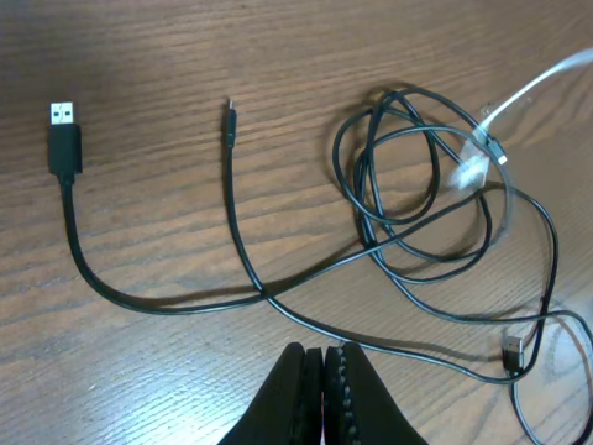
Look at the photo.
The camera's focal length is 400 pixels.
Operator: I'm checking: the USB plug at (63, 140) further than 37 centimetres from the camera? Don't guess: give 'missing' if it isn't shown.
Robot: No.
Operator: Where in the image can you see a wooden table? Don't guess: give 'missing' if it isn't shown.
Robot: (26, 323)
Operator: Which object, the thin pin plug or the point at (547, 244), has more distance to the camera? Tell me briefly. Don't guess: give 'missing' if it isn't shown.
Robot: The point at (547, 244) is further away.
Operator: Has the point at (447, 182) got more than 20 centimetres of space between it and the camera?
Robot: Yes.
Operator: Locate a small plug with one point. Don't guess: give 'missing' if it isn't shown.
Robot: (517, 354)
